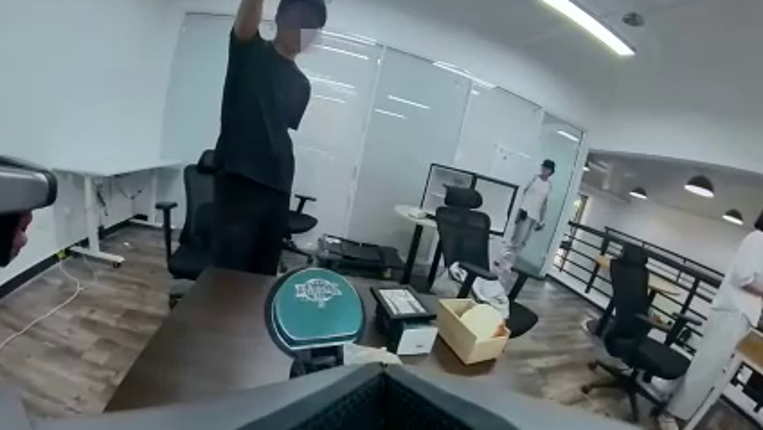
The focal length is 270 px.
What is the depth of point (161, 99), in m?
2.173
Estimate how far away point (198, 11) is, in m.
2.031
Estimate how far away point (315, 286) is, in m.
0.241
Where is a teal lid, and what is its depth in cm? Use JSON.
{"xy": [314, 306], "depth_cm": 22.9}
